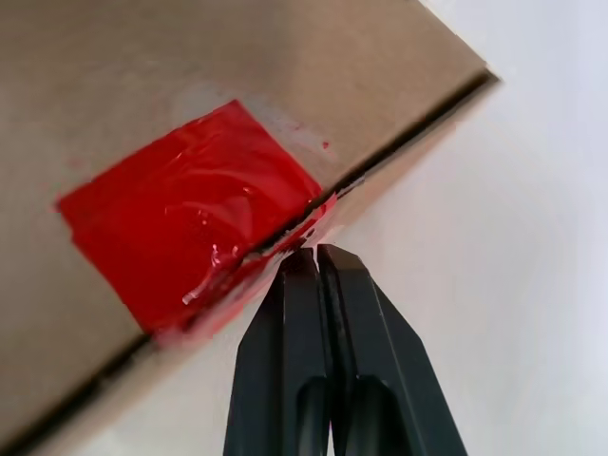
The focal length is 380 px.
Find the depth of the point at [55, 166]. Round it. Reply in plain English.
It's 3 in away.
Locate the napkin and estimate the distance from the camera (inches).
I'd need a view that shows the napkin, and this one doesn't.
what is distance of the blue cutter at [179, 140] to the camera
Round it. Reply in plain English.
I'd need a view that shows the blue cutter, and this one doesn't.
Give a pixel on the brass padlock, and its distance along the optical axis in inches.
I can't answer that: there isn't a brass padlock in the photo.
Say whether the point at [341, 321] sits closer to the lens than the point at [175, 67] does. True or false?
true
